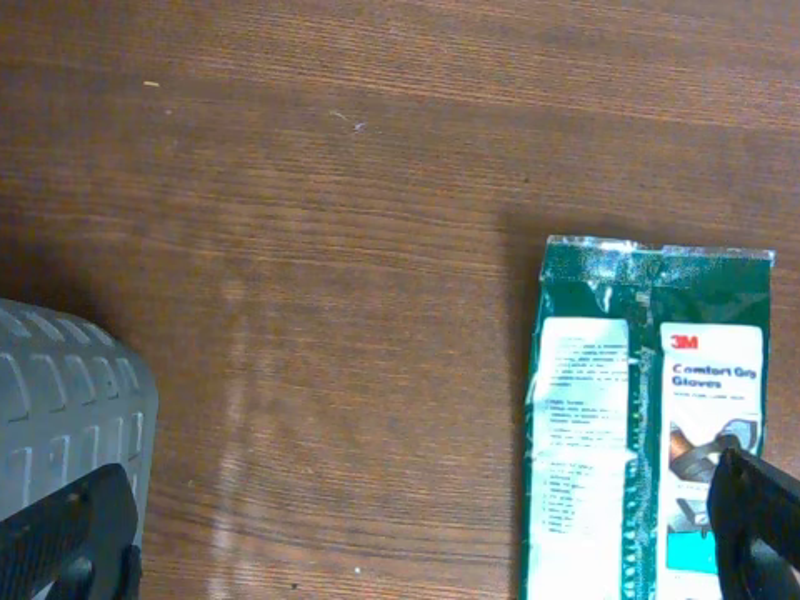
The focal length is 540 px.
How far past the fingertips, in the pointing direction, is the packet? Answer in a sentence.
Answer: Depth-wise, along the approach, the packet lies in front of the fingers by 17.5 cm.
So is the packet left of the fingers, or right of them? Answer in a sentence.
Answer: With respect to the fingers, the packet is located on the right.
